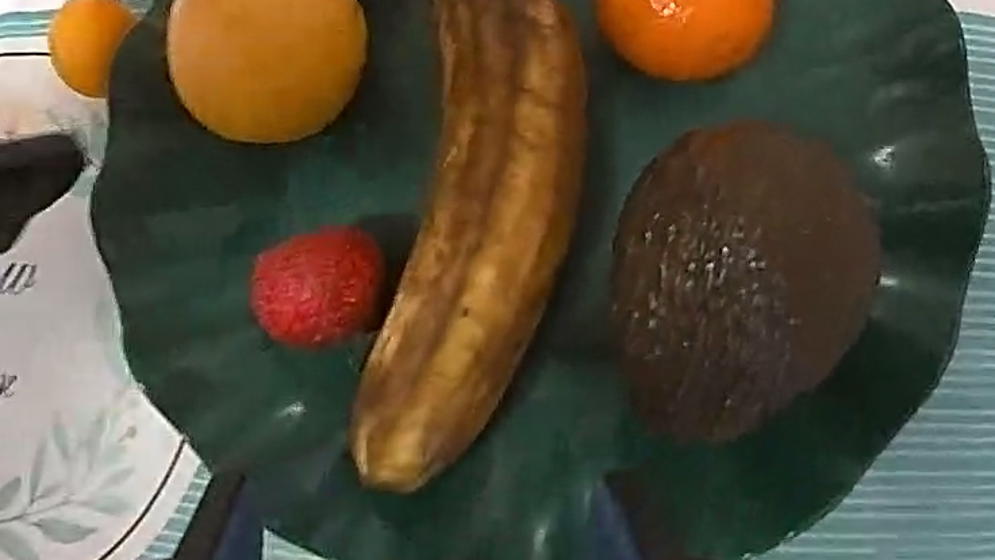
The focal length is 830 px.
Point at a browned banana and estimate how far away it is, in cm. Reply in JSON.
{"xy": [490, 214], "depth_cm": 18.1}
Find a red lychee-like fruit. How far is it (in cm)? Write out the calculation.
Location: (317, 284)
Opposite edges: (252, 309), (385, 269)
Apparent span = √((385 − 252)² + (309 − 269)²) = 139 px
True span ≈ 3.5 cm
Depth = focal length × true span / apparent span = 830 × 3.5 / 139 = 20.9 cm
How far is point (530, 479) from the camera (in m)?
0.19
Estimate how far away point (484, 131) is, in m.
0.19
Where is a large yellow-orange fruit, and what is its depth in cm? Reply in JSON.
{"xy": [267, 45], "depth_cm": 19.4}
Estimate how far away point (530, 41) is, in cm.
18.8
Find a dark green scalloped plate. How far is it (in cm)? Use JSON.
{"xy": [895, 106], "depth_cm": 18.9}
